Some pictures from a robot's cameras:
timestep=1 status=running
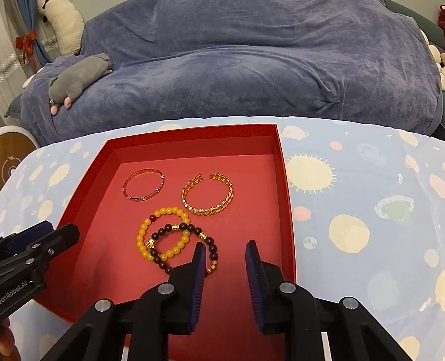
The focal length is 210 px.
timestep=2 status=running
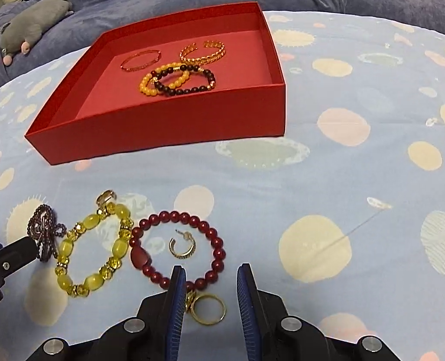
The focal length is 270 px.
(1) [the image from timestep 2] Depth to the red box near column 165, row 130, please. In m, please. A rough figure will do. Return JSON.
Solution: {"result_m": 0.21}
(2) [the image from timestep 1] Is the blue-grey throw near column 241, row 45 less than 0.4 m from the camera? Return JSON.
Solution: {"result": false}
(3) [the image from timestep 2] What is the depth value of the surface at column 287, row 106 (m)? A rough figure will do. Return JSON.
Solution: {"result_m": 0.24}
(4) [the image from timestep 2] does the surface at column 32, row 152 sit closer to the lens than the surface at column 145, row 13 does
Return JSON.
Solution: {"result": true}
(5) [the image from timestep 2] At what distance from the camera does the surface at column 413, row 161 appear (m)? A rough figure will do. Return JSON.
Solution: {"result_m": 0.18}
